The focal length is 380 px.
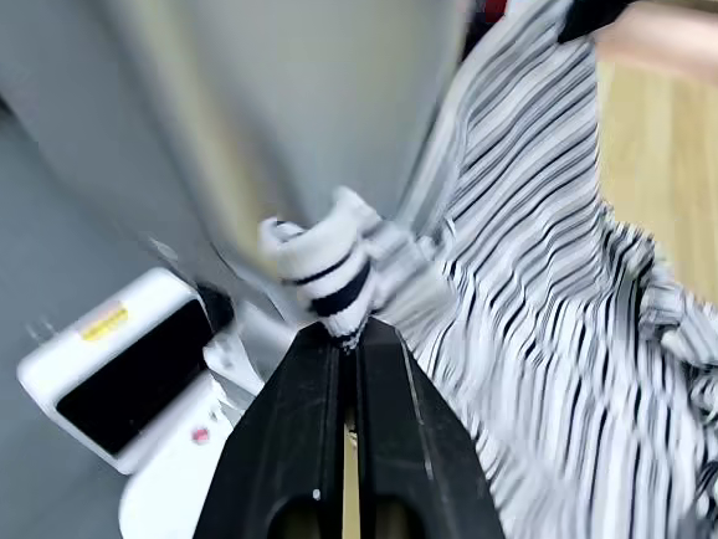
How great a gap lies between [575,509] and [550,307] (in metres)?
0.112

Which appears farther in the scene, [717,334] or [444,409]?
[717,334]

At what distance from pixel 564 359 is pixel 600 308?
0.049 m

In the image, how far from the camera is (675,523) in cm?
17.4

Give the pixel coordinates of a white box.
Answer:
(134, 357)

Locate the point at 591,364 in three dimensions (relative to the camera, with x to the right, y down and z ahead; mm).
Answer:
(137, 56, 220)

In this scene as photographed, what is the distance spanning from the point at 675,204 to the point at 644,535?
317 millimetres

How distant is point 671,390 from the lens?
22.0cm

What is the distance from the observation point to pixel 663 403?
0.703ft

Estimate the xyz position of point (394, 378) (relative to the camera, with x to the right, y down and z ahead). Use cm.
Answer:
(0.6, 1.9, 6.6)

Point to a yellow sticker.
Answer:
(102,322)

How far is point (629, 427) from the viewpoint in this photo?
0.205 meters

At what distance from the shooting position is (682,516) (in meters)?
0.175

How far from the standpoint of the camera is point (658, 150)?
0.422m

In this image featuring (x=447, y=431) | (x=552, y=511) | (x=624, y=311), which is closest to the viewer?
(x=447, y=431)

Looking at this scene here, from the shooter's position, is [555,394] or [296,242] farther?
[555,394]

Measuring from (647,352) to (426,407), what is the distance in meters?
0.240

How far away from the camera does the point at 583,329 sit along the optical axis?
0.757 ft

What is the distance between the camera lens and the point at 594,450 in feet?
0.623
